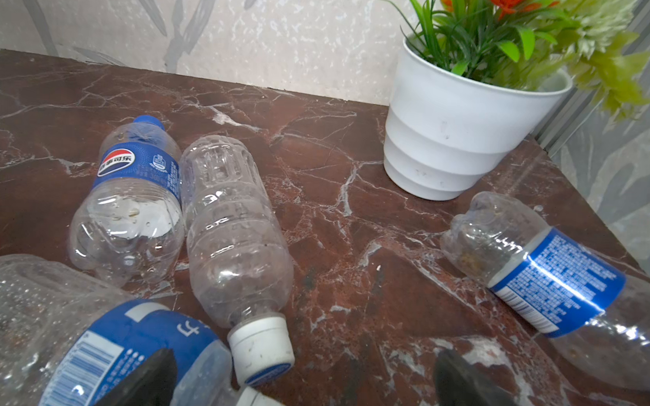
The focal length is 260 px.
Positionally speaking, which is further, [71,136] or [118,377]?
[71,136]

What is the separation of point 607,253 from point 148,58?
0.628 meters

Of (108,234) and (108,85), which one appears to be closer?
(108,234)

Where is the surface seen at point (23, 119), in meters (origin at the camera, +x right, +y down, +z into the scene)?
(-0.348, -0.091, 0.273)

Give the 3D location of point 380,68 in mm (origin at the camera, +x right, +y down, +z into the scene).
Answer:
(80, -188, 409)

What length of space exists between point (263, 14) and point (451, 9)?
0.864 feet

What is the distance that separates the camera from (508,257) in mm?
188

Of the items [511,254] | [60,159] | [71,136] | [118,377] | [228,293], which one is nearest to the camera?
[118,377]

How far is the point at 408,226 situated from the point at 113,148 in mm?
251

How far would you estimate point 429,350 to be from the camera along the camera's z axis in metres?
0.181

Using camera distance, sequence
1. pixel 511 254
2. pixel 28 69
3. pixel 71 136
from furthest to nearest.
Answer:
pixel 28 69, pixel 71 136, pixel 511 254

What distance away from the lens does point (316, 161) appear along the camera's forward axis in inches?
11.86

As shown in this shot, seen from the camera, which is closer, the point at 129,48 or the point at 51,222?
the point at 51,222

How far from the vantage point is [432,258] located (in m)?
0.234

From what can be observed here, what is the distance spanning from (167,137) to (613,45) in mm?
356

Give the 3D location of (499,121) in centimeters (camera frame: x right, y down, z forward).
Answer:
(12.5, -5.5, 20.5)

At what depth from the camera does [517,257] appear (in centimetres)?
18.5

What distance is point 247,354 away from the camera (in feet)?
0.397

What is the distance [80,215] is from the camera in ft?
0.469

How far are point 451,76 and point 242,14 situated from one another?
0.317m

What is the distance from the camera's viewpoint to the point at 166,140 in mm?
209

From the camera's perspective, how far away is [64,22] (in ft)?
1.243

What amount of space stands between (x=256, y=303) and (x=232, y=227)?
0.147 feet
